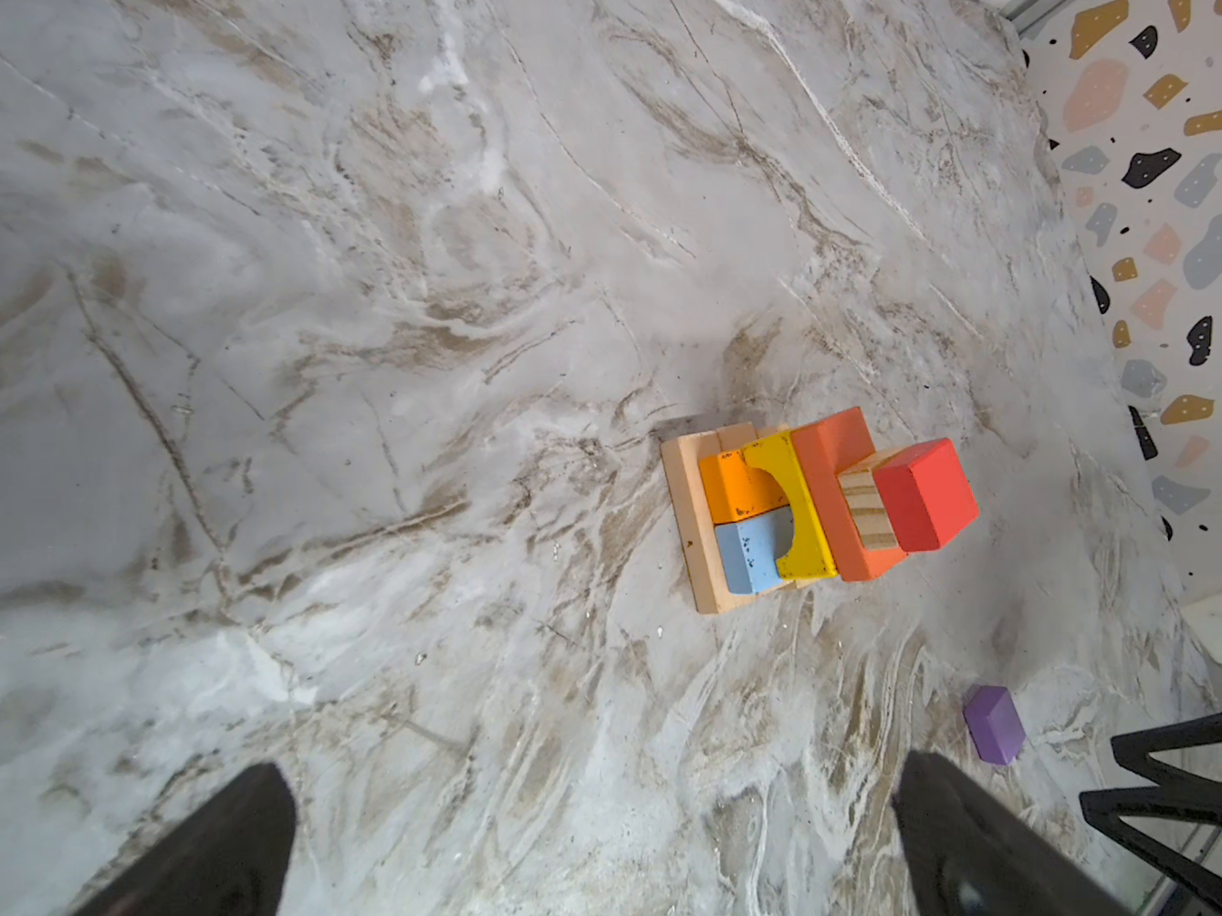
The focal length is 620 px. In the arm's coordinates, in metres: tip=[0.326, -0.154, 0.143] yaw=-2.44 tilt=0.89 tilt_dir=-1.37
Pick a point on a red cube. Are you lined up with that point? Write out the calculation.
Red cube: pixel (923, 483)
Where the gripper would land, going straight down: (388, 719)
Error right in the image ≈ 0.152 m
Error up in the image ≈ 0.071 m
Image right, in the arm's axes = (cos(yaw), sin(yaw)) = (cos(-2.44), sin(-2.44)) = (-0.764, -0.645)
Image up, in the arm's axes = (-sin(yaw), cos(yaw)) = (0.645, -0.764)
Move = error right × image right + error up × image up = 0.152 × (-0.764, -0.645) + 0.071 × (0.645, -0.764) = (-0.070, -0.152) m
Goal = tip + move = (0.326, -0.154) + (-0.070, -0.152) = (0.256, -0.306) m
Distance to move = √((-0.070)² + (-0.152)²) = 0.167 m
Lined up (within 0.02 m)? 0.167 ≥ 0.02, so no
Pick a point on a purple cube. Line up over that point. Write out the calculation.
Purple cube: pixel (989, 711)
Where the gripper would land, going straight down: (388, 719)
Error right in the image ≈ 0.334 m
Error up in the image ≈ -0.015 m
Image right, in the arm's axes = (cos(yaw), sin(yaw)) = (cos(-2.44), sin(-2.44)) = (-0.764, -0.645)
Image up, in the arm's axes = (-sin(yaw), cos(yaw)) = (0.645, -0.764)
Move = error right × image right + error up × image up = 0.334 × (-0.764, -0.645) + (-0.015) × (0.645, -0.764) = (-0.265, -0.204) m
Goal = tip + move = (0.326, -0.154) + (-0.265, -0.204) = (0.061, -0.358) m
Distance to move = √((-0.265)² + (-0.204)²) = 0.334 m
Lined up already (within 0.02 m)? 0.334 ≥ 0.02, so no
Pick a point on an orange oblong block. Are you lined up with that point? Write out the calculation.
Orange oblong block: pixel (746, 491)
Where the gripper would land, going straight down: (388, 719)
Error right in the image ≈ 0.138 m
Error up in the image ≈ 0.081 m
Image right, in the arm's axes = (cos(yaw), sin(yaw)) = (cos(-2.44), sin(-2.44)) = (-0.764, -0.645)
Image up, in the arm's axes = (-sin(yaw), cos(yaw)) = (0.645, -0.764)
Move = error right × image right + error up × image up = 0.138 × (-0.764, -0.645) + 0.081 × (0.645, -0.764) = (-0.053, -0.151) m
Goal = tip + move = (0.326, -0.154) + (-0.053, -0.151) = (0.273, -0.305) m
Distance to move = √((-0.053)² + (-0.151)²) = 0.160 m
Lined up (within 0.02 m)? 0.160 ≥ 0.02, so no
